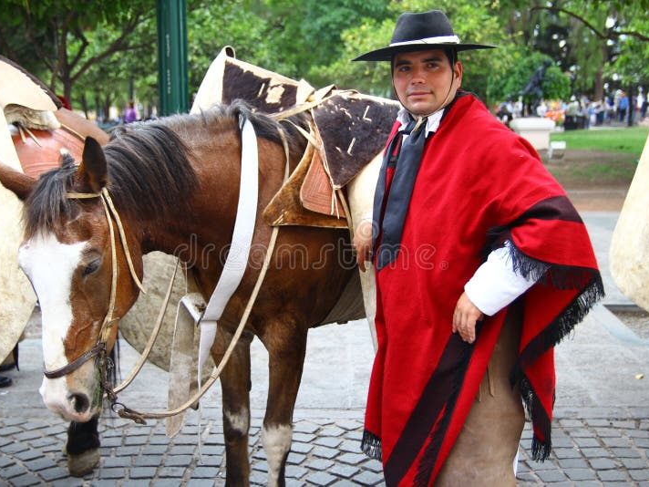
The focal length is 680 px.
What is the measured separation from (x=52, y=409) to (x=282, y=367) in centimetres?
91

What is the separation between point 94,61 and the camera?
32.0 feet

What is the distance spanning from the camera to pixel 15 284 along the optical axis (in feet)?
9.48

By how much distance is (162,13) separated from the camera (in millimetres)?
6222

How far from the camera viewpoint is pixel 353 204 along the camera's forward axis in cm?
276

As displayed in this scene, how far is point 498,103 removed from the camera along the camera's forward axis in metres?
31.9

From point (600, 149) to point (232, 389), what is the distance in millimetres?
21736

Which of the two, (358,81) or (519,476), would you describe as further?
(358,81)

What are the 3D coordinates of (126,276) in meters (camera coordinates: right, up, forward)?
(-0.67, -0.11, 2.30)

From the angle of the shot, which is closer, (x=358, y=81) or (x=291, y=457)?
(x=291, y=457)

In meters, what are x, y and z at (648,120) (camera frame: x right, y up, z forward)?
(18.60, 7.04, 39.63)

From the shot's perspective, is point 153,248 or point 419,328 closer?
point 419,328

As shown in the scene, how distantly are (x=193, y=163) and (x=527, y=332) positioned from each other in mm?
1320

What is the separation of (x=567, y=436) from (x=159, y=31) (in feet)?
16.0

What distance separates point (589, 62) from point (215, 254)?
3650 centimetres

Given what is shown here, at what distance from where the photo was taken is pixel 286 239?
2683mm

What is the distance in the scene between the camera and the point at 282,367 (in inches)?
108

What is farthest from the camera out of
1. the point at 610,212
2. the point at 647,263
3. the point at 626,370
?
the point at 610,212

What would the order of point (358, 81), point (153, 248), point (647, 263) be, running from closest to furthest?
point (153, 248) < point (647, 263) < point (358, 81)

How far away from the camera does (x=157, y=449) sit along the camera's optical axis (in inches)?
158

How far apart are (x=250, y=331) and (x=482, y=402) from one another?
1.16 m

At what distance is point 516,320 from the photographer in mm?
2153

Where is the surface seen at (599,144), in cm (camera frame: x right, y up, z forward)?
(969, 349, 2429)
